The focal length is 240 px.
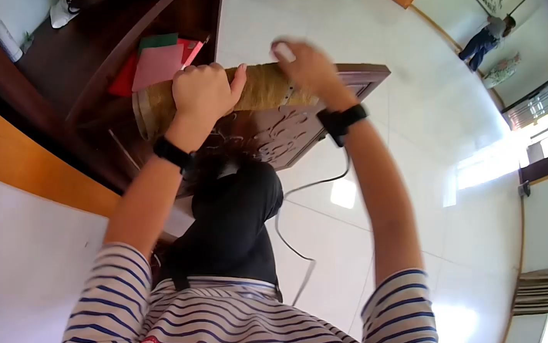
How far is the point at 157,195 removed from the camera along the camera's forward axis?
0.282 meters

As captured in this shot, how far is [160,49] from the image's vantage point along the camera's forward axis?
0.711 meters

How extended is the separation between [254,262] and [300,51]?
1.453ft

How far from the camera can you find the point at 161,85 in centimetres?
30.4

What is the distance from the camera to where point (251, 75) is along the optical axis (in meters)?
0.349

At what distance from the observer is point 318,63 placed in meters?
0.341

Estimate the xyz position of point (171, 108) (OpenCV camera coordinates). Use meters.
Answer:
(-0.149, -0.096, 0.322)

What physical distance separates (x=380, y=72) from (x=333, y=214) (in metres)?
0.736

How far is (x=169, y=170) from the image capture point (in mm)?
291

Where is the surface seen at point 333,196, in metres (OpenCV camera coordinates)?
(0.274, 0.110, 1.062)

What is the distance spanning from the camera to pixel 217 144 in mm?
555

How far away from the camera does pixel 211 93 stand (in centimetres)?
30.3

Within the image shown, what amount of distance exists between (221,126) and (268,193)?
7.73 inches

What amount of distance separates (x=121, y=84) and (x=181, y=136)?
0.528m

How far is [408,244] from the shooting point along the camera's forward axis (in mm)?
265

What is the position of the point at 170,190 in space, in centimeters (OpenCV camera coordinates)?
(-13.9, 2.5, 29.8)
